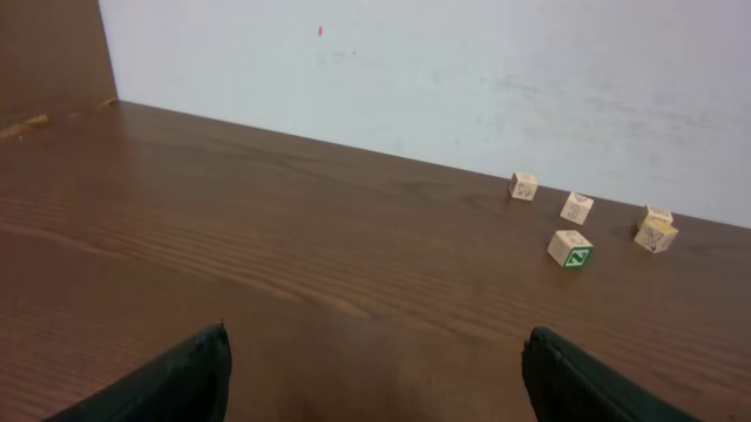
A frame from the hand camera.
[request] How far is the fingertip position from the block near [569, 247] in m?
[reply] 0.382
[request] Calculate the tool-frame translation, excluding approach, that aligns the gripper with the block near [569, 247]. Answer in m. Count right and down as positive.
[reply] [0.209, 0.146]
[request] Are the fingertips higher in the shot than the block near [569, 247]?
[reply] no
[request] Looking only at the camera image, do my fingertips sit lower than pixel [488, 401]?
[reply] no
